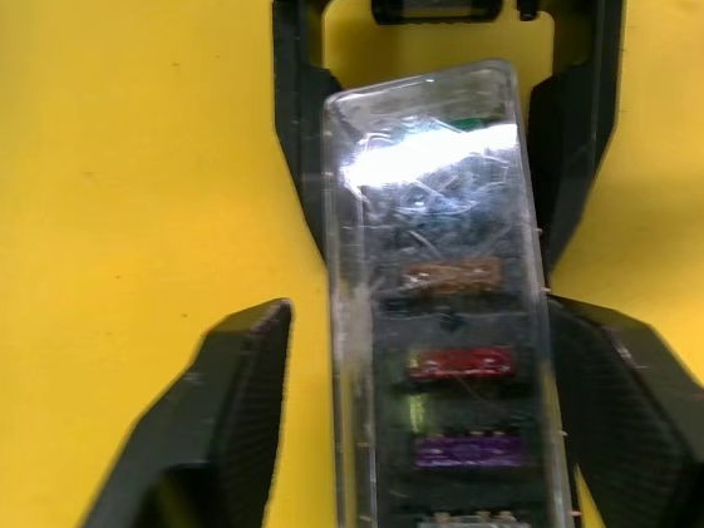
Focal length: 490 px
- Does the surface at <90, 176> or the surface at <274, 457> sit farther from the camera?
- the surface at <90, 176>
- Check which of the surface at <165, 427> and the surface at <496, 378> is farther from the camera.
- the surface at <496, 378>
- For this image, determine the depth of the surface at <600, 384>. Measure in centimetres.
- about 7.3 centimetres
- how far is the surface at <90, 176> from the surface at <274, 457> in real life
Measure in centimetres.
- about 11.0 centimetres
- camera to the surface at <444, 149> distance pls
Measure in centimetres.
- about 10.3 centimetres
- How far off is the surface at <357, 201> from whoever took this picture (centimetres)?
- about 10.6 centimetres
- Measure the surface at <444, 149> to the surface at <165, 427>, straight line. Measure in centimetres.
- about 7.5 centimetres
